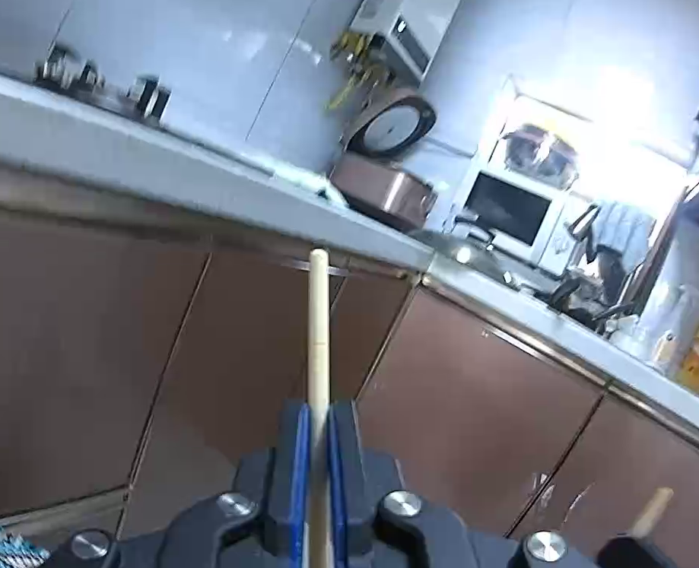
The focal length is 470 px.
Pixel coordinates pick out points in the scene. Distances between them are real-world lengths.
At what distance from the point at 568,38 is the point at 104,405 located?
1.731 m

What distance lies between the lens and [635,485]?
2.405 feet

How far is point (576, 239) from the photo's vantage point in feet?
3.566

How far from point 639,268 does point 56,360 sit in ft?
4.330

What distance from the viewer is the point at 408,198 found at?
4.334 ft

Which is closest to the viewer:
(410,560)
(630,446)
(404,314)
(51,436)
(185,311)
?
(410,560)

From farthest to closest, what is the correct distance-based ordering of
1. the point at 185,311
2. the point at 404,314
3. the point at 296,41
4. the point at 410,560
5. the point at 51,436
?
the point at 296,41 → the point at 404,314 → the point at 185,311 → the point at 51,436 → the point at 410,560

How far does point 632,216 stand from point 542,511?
0.779 m

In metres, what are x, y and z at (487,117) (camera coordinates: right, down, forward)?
(0.479, -0.570, 1.488)

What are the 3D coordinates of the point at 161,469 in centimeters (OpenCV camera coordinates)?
(-23.3, 23.3, 51.8)

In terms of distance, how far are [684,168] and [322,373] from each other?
1.637m

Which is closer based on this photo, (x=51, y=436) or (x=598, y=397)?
(x=51, y=436)

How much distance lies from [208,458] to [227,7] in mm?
929

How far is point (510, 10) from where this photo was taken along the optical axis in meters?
1.449

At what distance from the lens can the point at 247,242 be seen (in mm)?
467

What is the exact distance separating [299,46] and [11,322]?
1103 mm

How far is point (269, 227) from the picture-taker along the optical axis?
47.4cm

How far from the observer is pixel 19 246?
0.257 meters

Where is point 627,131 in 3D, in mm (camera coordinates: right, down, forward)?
(941, -508, 1308)

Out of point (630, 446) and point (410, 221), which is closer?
point (630, 446)

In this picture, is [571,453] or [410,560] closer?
[410,560]

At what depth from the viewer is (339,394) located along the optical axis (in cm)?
90.4

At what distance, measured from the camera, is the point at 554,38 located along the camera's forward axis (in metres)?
1.391
